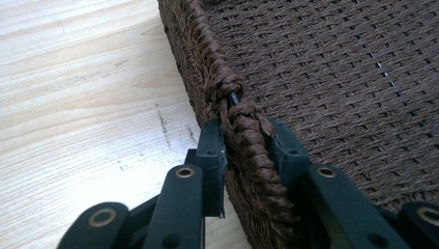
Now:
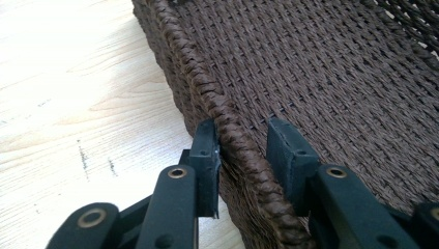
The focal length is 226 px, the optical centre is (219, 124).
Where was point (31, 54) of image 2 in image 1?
[105, 13]
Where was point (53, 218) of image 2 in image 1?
[136, 176]
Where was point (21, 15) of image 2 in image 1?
out of view
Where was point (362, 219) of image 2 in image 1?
on the gripper
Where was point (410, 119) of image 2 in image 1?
out of view
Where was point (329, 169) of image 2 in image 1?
on the gripper
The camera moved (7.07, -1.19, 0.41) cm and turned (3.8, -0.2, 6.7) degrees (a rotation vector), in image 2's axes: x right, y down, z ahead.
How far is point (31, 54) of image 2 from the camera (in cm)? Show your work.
Match in image 1: (105, 13)
Lens distortion: small
Corrected for the turn = (105, 13) rotated by (-3.8, 0.2, -6.7) degrees = (98, 45)
Shift in x = 98 - 31 = 67 px
Pixels from centre = 98 - 219 = -121 px
Depth = (focal length * move right - pixels from centre * move ahead) / shift = (226 * 7.07 - (-121) * 0.41) / 67 = (1597.82 - (-49.61)) / 67 = 1647.43 / 67 = 24.6 cm
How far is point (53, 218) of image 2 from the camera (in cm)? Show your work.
Match in image 1: (136, 176)
Lens distortion: small
Corrected for the turn = (136, 176) rotated by (-3.8, 0.2, -6.7) degrees = (143, 201)
Shift in x = 143 - 53 = 90 px
Pixels from centre = 143 - 219 = -76 px
Depth = (focal length * move right - pixels from centre * move ahead) / shift = (226 * 7.07 - (-76) * 0.41) / 90 = (1597.82 - (-31.16)) / 90 = 1628.98 / 90 = 18.1 cm
